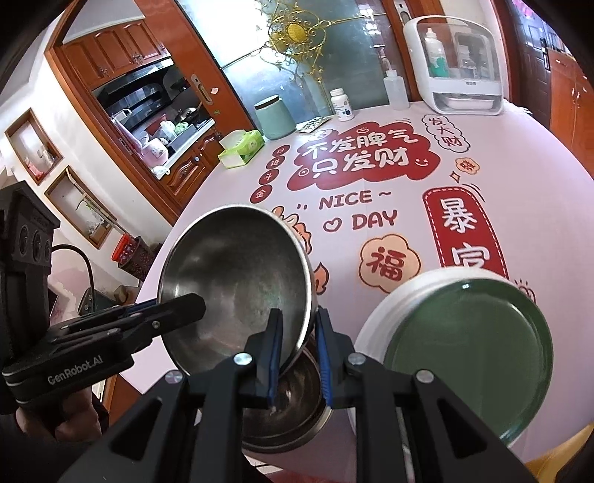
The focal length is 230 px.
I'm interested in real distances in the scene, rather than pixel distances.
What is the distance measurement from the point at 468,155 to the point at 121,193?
178.3 cm

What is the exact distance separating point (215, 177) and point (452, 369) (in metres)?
0.78

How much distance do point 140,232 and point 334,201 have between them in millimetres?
1667

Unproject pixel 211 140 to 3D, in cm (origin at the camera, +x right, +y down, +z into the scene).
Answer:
(-75.8, -101.2, 169.9)

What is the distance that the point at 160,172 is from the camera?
120.0cm

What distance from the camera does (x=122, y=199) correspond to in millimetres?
1218

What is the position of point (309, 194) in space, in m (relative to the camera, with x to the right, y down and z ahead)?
(0.023, -0.117, 0.424)

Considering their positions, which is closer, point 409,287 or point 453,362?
point 453,362

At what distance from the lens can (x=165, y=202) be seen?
4.058 feet

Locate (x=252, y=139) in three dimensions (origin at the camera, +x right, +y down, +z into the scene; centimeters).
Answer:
(-14.7, -37.3, 65.2)

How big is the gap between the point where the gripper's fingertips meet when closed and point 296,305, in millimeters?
10

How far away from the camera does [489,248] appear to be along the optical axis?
0.22 m

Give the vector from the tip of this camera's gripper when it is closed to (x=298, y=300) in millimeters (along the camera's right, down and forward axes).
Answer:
(-1, -10, 7)

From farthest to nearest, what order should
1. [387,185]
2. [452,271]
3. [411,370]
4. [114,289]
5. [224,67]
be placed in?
1. [114,289]
2. [224,67]
3. [387,185]
4. [452,271]
5. [411,370]

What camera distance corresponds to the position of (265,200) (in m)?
0.47

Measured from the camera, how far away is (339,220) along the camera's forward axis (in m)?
0.35

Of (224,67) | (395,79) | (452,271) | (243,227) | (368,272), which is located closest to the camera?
(243,227)

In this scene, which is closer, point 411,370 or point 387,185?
point 411,370

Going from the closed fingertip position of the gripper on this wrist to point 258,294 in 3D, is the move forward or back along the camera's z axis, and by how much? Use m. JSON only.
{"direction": "forward", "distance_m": 0.030}

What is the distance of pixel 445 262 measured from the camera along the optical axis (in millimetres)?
241

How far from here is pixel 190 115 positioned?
161.1 centimetres

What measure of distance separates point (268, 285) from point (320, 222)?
0.766ft

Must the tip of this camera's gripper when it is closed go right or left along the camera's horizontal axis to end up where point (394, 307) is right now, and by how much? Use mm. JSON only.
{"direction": "right", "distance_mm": 102}

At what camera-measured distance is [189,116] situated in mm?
1605

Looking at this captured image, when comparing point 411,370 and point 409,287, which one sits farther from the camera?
point 409,287

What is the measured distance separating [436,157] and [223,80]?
29.49 inches

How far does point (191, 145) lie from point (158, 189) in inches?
21.34
